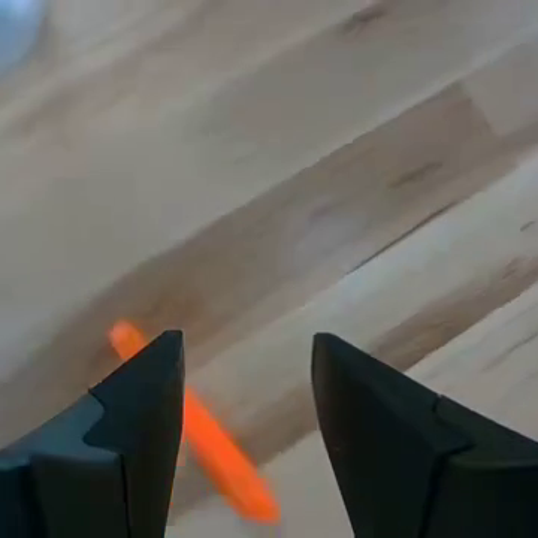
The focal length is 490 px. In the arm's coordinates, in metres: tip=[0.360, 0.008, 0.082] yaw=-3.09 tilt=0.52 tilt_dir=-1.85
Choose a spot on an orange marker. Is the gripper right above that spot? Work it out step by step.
Orange marker: pixel (227, 465)
Where the gripper would land: (204, 352)
Offset right in the image ≈ 0.009 m
Offset up in the image ≈ -0.041 m
Image right, in the arm's axes = (cos(yaw), sin(yaw)) = (cos(-3.09), sin(-3.09)) = (-0.999, -0.052)
Image up, in the arm's axes = (-sin(yaw), cos(yaw)) = (0.052, -0.999)
Move = offset right · image right + offset up · image up = 0.009 · (-0.999, -0.052) + (-0.041) · (0.052, -0.999) = (-0.011, 0.040) m
Target = tip + move = (0.360, 0.008) + (-0.011, 0.040) = (0.349, 0.048) m
Distance to move = √((-0.011)² + 0.040²) = 0.041 m
Lined up (within 0.02 m)? 0.041 ≥ 0.02, so no
